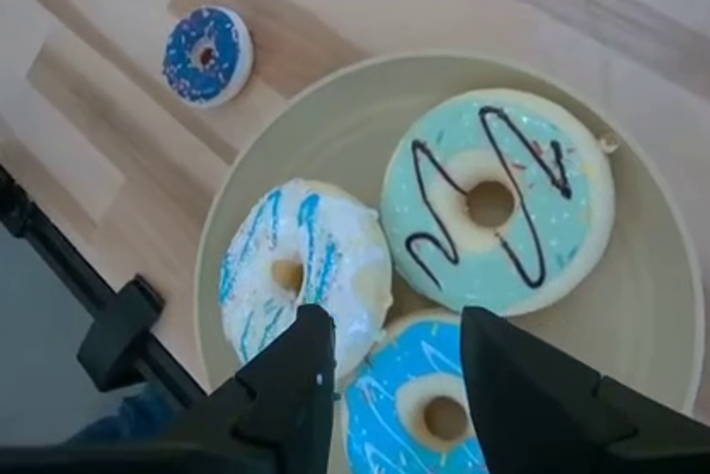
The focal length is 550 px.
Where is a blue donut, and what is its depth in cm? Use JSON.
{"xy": [210, 46], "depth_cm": 26.5}
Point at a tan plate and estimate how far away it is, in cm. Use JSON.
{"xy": [625, 323], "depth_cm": 19.4}
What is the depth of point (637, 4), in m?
0.21
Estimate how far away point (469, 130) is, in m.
0.19
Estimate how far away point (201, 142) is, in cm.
28.5
